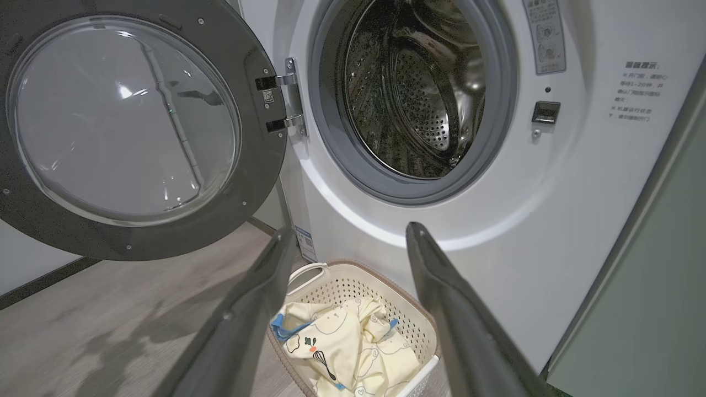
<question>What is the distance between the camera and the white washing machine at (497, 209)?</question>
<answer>34.9 centimetres.</answer>
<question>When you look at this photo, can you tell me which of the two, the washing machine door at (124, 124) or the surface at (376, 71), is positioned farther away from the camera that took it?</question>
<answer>The surface at (376, 71).</answer>
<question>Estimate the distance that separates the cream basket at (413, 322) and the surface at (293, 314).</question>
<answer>21.1 centimetres.</answer>
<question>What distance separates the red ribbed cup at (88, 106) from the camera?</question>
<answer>I don't see the red ribbed cup anywhere in the frame.</answer>
